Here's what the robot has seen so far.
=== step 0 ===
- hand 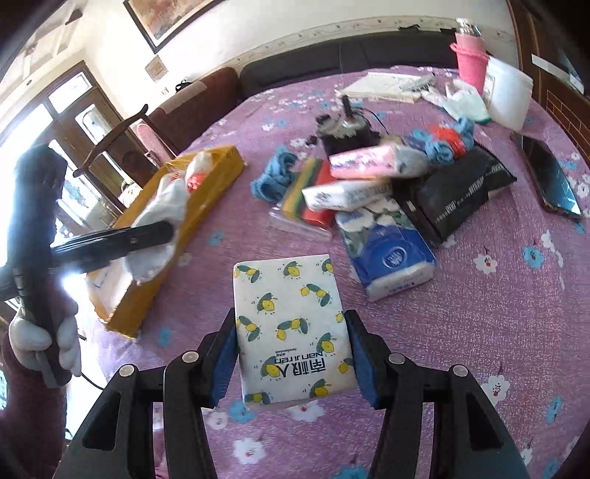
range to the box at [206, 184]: 284 millimetres
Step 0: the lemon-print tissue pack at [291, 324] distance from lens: 98 millimetres
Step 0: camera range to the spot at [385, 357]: 75 millimetres
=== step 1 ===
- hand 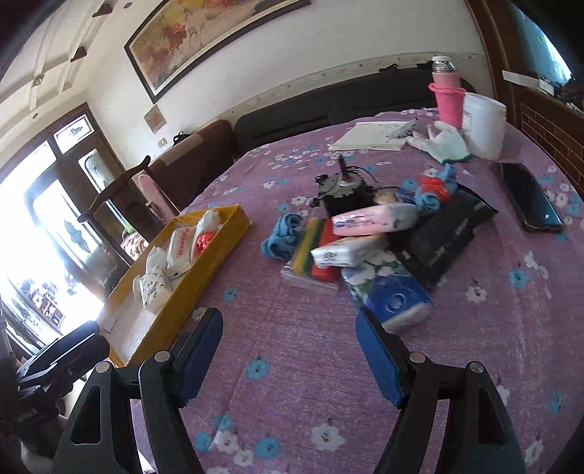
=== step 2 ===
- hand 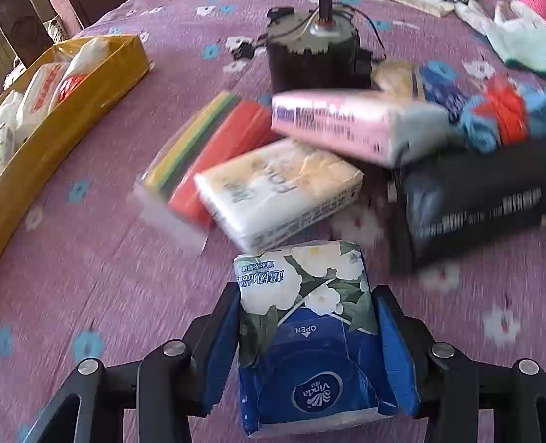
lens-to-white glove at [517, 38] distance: 184 millimetres
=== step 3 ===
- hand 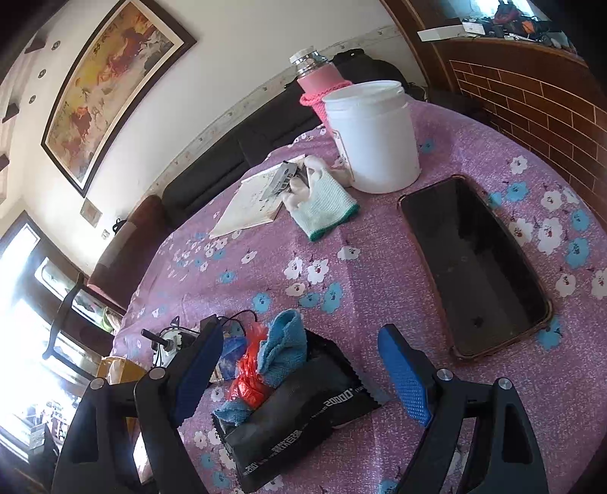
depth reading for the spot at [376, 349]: 138 millimetres
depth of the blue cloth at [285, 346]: 125 millimetres
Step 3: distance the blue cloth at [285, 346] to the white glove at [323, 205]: 161 millimetres
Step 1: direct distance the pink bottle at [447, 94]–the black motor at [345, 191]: 406 millimetres
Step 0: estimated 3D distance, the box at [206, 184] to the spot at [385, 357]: 291 millimetres
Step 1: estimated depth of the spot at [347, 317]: 194 millimetres
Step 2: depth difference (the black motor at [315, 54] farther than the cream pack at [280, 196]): 24 millimetres
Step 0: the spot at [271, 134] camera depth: 374 millimetres
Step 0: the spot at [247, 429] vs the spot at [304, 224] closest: The spot at [247, 429]
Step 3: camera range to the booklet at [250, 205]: 423 millimetres
